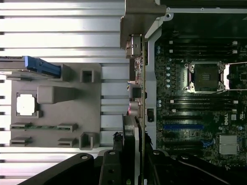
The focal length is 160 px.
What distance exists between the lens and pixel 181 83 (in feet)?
1.255

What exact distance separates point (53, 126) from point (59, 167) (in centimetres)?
33.4

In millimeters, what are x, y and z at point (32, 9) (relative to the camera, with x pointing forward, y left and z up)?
(404, 227, 208)

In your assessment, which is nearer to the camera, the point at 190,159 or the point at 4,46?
the point at 190,159

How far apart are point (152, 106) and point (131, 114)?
0.296 feet

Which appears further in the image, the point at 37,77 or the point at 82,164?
the point at 37,77

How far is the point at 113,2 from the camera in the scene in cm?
40.0

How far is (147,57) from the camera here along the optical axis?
0.251 m

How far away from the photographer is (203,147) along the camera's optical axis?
38.1cm

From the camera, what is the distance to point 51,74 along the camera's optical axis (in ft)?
1.047

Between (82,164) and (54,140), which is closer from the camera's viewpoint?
(82,164)

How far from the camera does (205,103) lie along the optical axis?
0.381m

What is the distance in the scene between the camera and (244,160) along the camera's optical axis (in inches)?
15.11

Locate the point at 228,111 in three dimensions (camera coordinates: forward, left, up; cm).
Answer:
(38.1, -24.7, -4.5)

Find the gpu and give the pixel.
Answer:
(137,90)

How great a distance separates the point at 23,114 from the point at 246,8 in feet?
1.550

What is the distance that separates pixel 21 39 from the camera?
0.405 metres

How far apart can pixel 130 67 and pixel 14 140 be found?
1.032ft
